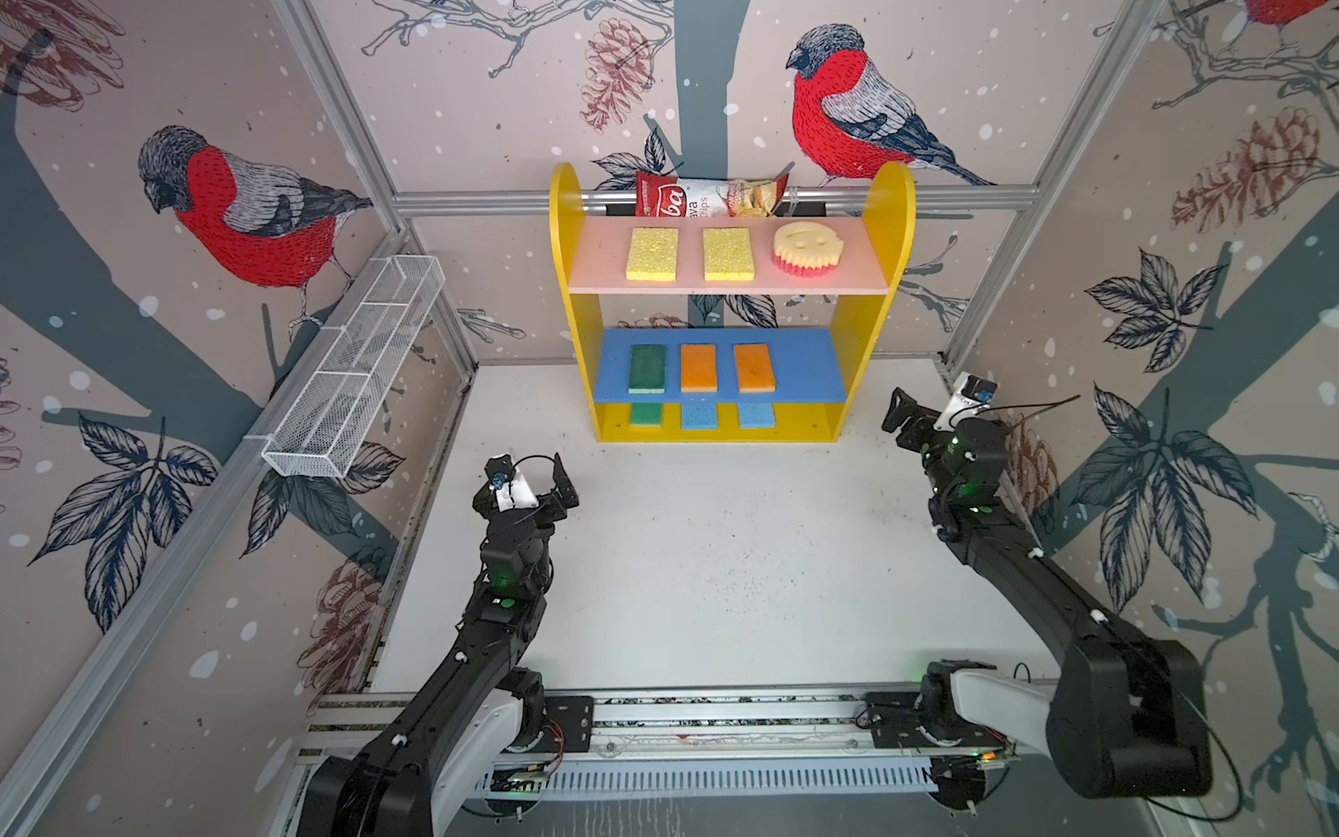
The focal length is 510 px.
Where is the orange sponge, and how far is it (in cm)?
(755, 371), 99.8 cm
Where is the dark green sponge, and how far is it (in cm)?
(646, 362), 100.5 cm
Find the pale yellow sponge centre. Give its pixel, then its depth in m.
(699, 360), 1.015 m
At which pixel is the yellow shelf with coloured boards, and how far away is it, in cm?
(690, 351), 102.5 cm
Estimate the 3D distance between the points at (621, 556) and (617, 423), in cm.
29.0
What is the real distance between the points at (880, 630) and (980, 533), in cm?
34.7
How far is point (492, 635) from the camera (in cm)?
57.5
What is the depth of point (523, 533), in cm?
61.3
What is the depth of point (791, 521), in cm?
95.7
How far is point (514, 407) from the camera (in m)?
1.150
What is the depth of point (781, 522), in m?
0.955
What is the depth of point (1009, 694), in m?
0.548
